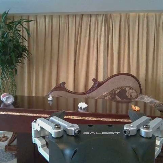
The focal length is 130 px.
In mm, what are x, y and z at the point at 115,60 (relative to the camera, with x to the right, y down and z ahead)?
(735, -448, 2813)

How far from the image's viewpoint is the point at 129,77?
2232 mm

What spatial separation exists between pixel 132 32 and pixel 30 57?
2326 mm

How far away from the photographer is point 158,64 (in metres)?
2.672

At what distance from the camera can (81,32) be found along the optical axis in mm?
2921

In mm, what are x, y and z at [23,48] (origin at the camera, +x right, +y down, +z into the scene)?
(-1067, -610, 2517)

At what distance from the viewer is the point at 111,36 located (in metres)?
2.827

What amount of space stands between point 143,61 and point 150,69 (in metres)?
0.230

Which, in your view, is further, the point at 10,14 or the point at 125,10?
the point at 10,14

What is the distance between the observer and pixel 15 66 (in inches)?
102.69

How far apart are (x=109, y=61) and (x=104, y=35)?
1.834 feet

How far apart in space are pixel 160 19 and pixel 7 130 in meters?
3.208

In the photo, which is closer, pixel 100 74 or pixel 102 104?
pixel 102 104

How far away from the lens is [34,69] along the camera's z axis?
309.3 centimetres

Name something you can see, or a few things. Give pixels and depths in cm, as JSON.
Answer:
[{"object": "wad", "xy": [82, 105], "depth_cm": 82.8}]

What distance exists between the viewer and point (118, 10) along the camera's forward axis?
2562 mm

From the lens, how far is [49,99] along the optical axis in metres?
1.072

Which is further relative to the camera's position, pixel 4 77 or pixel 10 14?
pixel 10 14
